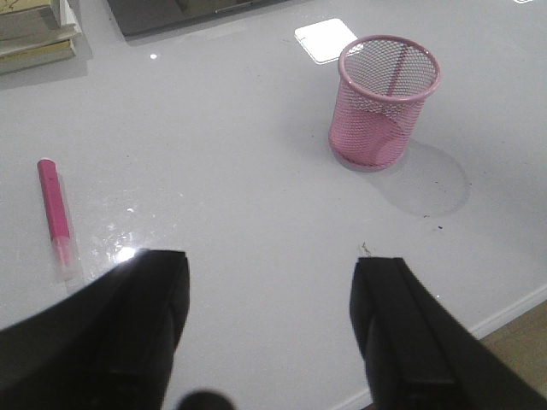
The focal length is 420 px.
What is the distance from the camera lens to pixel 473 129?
463mm

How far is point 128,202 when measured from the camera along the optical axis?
39.9cm

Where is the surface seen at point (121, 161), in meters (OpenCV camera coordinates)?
(-0.154, -0.026, 0.427)

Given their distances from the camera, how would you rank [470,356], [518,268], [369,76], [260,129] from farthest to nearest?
[260,129]
[369,76]
[518,268]
[470,356]

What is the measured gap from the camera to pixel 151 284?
100 mm

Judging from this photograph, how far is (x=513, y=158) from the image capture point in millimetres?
440

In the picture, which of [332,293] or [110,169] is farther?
[110,169]

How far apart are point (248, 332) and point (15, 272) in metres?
0.202

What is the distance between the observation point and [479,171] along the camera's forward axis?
0.429 metres

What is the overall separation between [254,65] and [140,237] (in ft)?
0.848

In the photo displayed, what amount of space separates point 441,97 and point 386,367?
0.463 meters

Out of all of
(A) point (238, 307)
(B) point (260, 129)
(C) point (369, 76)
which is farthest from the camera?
(B) point (260, 129)

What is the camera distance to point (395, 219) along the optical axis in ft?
1.291

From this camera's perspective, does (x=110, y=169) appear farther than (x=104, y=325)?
Yes

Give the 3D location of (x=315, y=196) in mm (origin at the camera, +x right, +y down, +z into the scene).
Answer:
(40, 9, 407)

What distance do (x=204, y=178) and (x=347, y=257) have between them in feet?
0.517

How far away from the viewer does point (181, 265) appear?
0.109 m

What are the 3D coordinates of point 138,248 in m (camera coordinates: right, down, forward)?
(-0.119, 0.053, 0.371)

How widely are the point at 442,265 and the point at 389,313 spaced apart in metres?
0.305

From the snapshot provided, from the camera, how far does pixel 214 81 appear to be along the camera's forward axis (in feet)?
1.640

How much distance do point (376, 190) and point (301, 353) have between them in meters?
0.173

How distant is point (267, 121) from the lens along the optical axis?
464 mm
